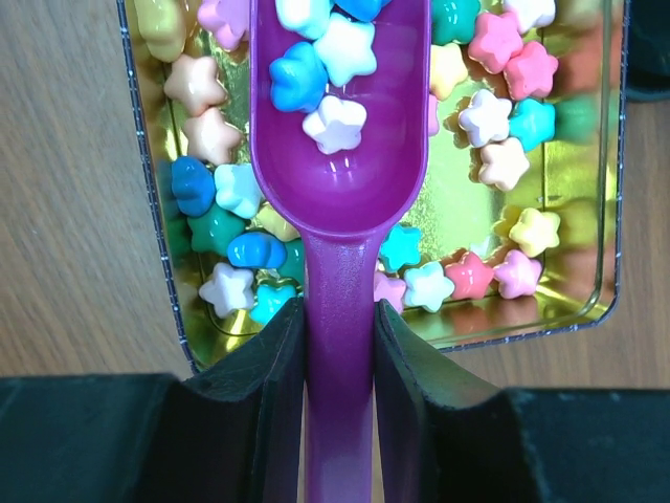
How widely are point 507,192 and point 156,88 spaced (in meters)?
0.158

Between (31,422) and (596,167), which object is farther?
(596,167)

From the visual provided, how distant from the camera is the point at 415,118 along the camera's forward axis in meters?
0.138

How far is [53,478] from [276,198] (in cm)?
10.6

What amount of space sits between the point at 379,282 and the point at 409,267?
18 mm

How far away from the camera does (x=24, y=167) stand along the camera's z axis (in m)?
0.172

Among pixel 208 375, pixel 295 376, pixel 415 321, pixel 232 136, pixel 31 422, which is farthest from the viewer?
pixel 415 321

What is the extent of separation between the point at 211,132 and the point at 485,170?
0.120 metres

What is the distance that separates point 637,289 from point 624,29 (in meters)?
0.144

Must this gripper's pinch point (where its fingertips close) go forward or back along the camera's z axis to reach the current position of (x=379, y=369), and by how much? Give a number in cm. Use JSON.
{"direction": "back", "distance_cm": 4.2}

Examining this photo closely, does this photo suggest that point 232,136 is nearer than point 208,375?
No

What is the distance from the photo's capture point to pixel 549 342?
0.747ft

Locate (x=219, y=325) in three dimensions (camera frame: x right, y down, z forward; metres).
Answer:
(-0.053, 0.029, 0.177)

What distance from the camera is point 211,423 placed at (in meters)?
0.046

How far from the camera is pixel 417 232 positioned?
0.182 metres

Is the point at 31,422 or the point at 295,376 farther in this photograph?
the point at 295,376

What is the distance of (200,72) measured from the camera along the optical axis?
0.521 ft

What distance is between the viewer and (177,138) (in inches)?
6.61

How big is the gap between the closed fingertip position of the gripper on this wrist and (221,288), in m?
0.056

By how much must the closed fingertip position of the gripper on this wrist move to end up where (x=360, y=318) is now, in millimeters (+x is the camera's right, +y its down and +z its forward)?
(7, 1, -22)

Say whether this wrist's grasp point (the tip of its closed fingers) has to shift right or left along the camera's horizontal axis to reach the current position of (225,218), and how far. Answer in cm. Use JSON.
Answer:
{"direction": "left", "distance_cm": 4.7}

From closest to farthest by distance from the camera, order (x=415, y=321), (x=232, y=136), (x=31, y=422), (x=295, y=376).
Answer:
(x=31, y=422), (x=295, y=376), (x=232, y=136), (x=415, y=321)

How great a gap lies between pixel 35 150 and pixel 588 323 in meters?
0.239

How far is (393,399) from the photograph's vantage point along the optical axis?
80 millimetres

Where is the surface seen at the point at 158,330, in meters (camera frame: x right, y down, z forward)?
(-0.087, 0.034, 0.194)

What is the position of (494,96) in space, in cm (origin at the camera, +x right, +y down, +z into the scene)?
(6.6, -7.0, 17.7)

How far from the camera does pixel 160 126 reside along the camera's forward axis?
14.9 centimetres
